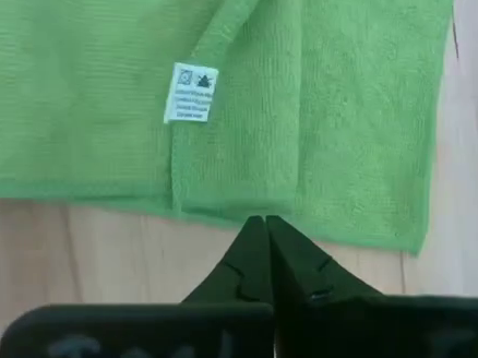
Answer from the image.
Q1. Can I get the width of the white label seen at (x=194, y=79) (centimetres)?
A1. 1.7

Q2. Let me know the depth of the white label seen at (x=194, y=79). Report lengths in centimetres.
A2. 14.1

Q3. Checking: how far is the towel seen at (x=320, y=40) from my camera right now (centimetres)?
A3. 15.6

